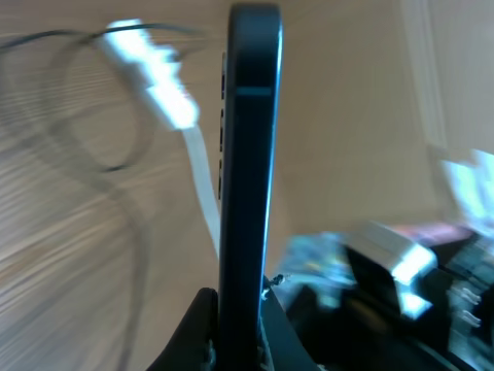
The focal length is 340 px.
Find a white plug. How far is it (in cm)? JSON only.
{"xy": [143, 60], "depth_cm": 53.0}
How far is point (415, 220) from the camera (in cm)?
93.4
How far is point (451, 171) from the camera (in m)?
0.85
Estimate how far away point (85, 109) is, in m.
0.47
